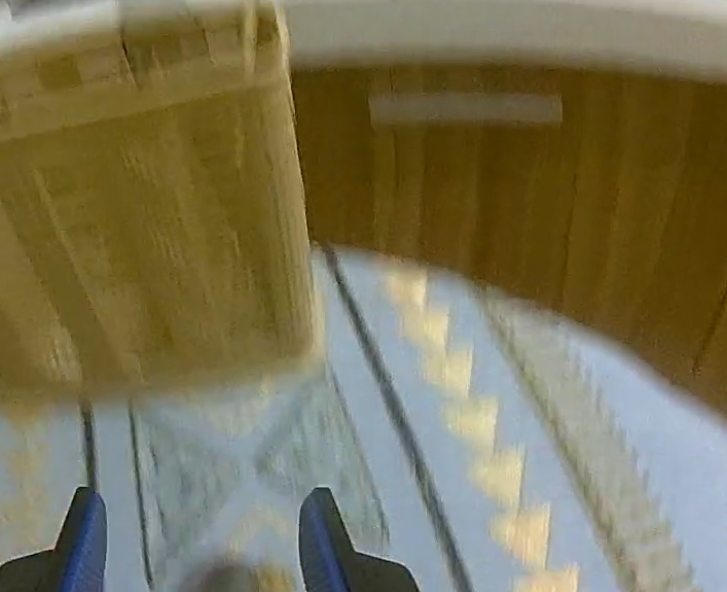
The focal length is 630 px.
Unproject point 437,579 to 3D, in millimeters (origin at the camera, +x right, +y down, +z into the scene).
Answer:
(31, 99, 212)

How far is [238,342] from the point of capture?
0.861 feet

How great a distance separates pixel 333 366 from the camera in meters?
0.283

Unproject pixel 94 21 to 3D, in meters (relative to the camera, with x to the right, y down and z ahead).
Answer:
(-0.172, -0.193, 0.376)

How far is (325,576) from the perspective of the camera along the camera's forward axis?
9.1cm

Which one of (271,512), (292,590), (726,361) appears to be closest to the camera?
(292,590)

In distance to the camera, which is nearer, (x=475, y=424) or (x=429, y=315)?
(x=475, y=424)

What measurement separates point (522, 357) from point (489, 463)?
58 millimetres

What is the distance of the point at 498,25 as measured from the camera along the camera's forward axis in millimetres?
397

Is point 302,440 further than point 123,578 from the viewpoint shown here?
Yes

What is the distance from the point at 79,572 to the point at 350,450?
0.573ft

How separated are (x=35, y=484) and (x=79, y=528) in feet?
0.588

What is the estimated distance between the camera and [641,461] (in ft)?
0.800

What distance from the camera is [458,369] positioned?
28.1 centimetres

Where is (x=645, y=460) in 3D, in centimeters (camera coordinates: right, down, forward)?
(12.3, 6.4, 24.5)

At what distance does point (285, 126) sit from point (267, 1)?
0.226m

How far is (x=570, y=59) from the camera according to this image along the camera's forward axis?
419 mm

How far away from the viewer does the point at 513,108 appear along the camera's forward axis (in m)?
0.448

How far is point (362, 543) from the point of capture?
22.3 cm

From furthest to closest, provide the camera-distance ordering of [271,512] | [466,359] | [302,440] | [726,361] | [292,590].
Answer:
[726,361] → [466,359] → [302,440] → [271,512] → [292,590]

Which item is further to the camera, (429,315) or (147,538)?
(429,315)

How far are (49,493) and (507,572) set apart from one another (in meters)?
0.190

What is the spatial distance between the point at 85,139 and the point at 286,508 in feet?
0.502
